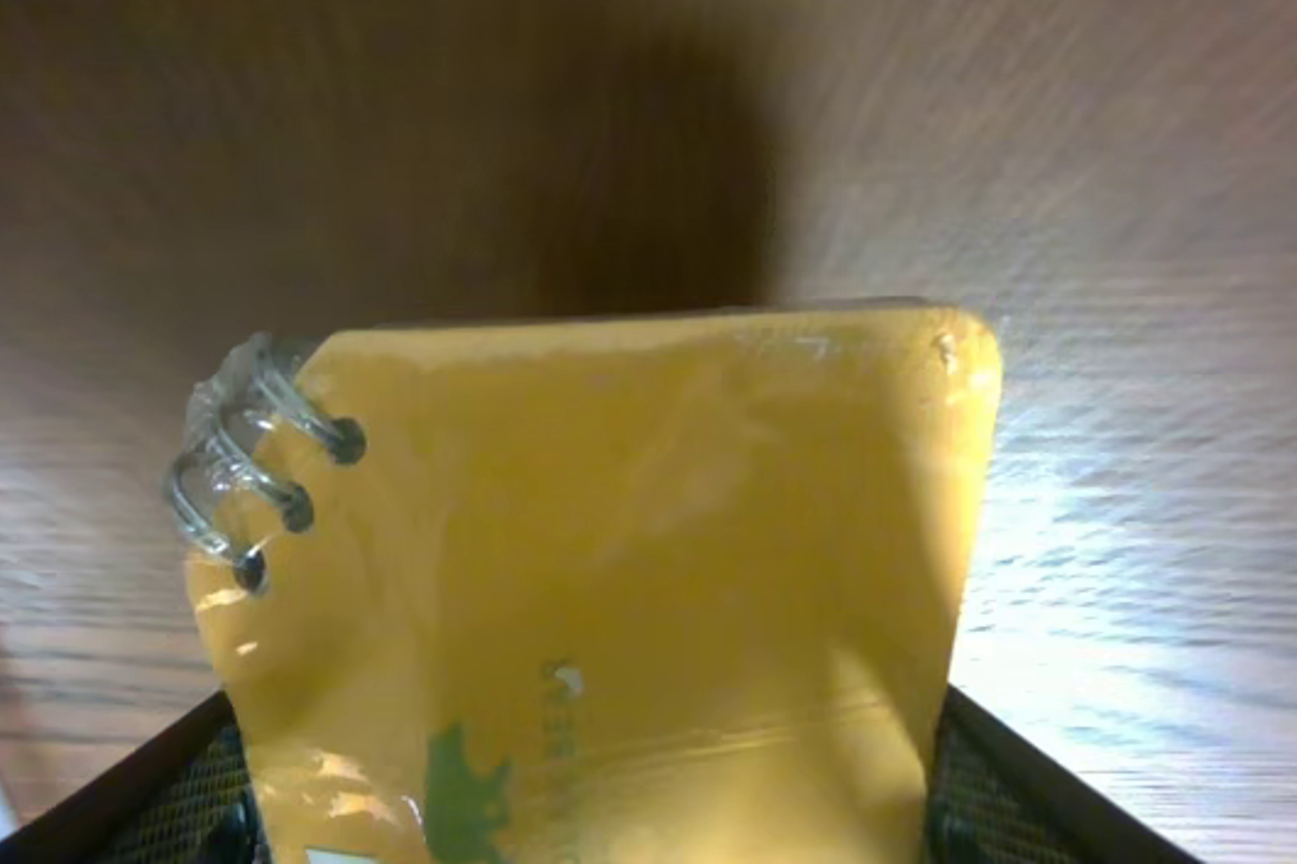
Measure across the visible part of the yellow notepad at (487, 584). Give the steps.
Actual size ≈ 7.1 cm
Edge pixels: (189, 584), (960, 584)
Apparent size = 960 - 189 = 771 px
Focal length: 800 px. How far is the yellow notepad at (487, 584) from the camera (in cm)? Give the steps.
Distance from the camera = focal length * actual size / apparent size = 800 * 7.1 / 771 = 7.4 cm
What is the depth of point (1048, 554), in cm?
12.0
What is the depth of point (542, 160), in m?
0.10
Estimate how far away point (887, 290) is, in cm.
10.5
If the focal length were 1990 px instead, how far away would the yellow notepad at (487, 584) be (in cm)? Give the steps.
Distance from the camera = focal length * actual size / apparent size = 1990 * 7.1 / 771 = 18.3 cm
